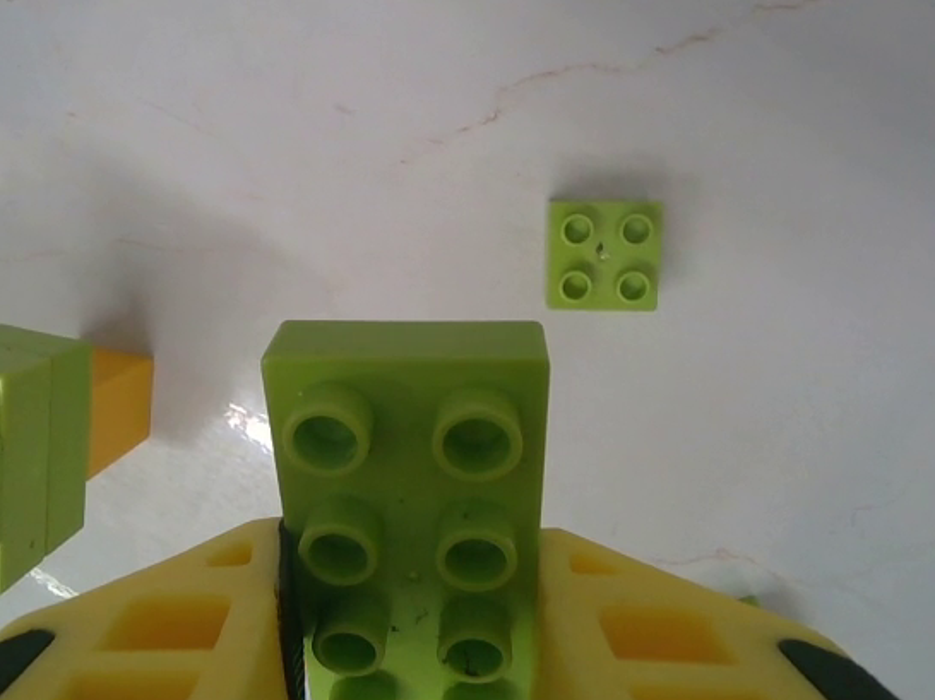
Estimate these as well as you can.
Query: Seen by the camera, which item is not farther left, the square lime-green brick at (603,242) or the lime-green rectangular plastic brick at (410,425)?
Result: the square lime-green brick
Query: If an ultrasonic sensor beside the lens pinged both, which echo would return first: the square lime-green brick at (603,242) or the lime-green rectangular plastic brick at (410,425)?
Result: the lime-green rectangular plastic brick
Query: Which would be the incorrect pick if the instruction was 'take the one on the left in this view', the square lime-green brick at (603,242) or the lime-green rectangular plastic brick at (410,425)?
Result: the square lime-green brick
